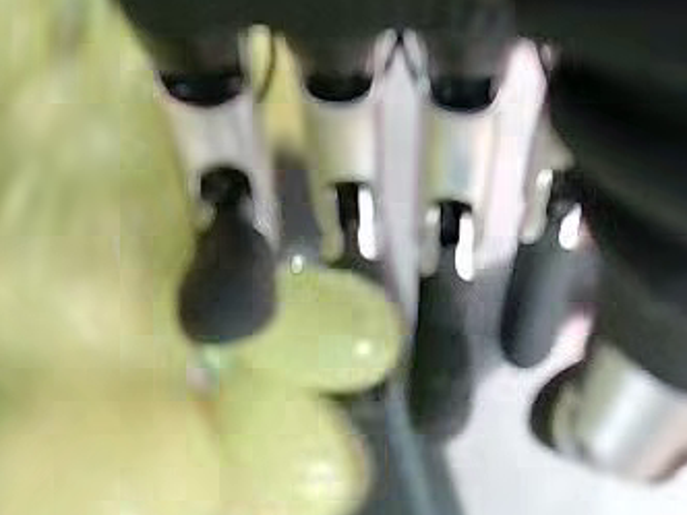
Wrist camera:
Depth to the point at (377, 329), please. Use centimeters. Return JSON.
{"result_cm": 12.5}
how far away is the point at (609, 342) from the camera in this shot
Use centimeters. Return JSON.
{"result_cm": 8.1}
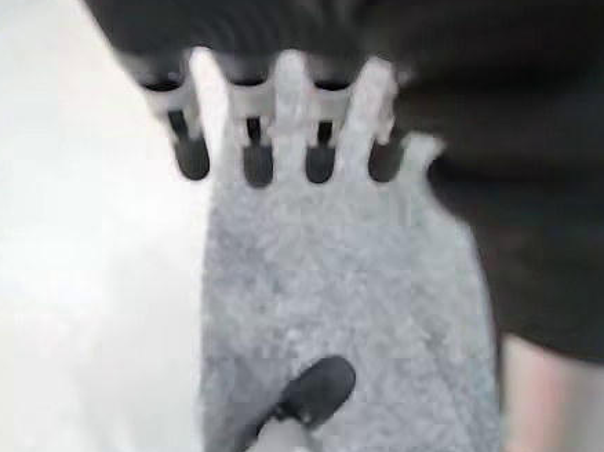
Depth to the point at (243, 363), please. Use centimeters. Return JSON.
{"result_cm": 54.1}
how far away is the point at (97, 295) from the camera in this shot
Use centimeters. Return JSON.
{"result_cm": 58.6}
